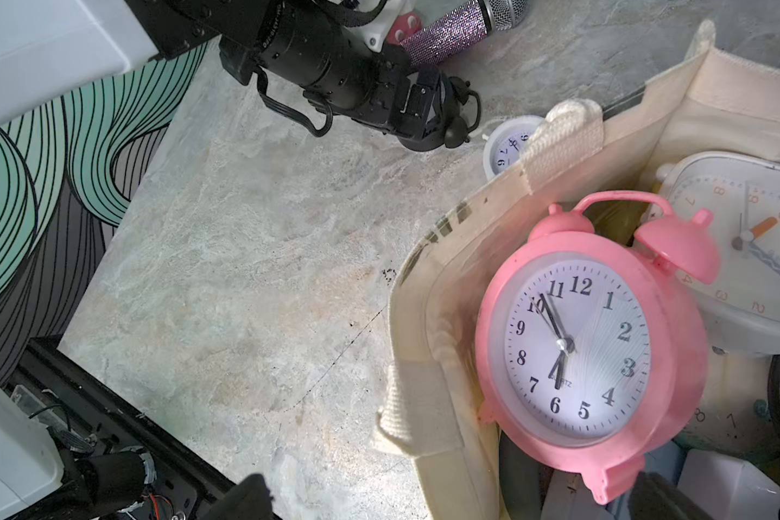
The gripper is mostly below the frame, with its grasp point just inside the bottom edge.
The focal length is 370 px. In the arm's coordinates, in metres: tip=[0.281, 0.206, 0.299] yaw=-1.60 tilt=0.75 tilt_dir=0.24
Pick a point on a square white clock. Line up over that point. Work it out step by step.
Square white clock: pixel (771, 246)
Where the gripper would land: (513, 417)
Offset right in the image ≈ 0.143 m
Offset up in the image ≈ 0.092 m
Image right, in the arm's axes = (cos(yaw), sin(yaw)) = (cos(-1.60), sin(-1.60)) = (-0.029, -1.000)
Image up, in the arm's axes = (-sin(yaw), cos(yaw)) = (1.000, -0.029)
Move = offset right · image right + offset up · image up = 0.143 · (-0.029, -1.000) + 0.092 · (1.000, -0.029) = (0.088, -0.146) m
Goal = tip + move = (0.281, 0.206) + (0.088, -0.146) = (0.369, 0.060) m
Distance to move = √(0.088² + (-0.146)²) = 0.170 m
Already lined up (within 0.02 m)? 0.170 ≥ 0.02, so no
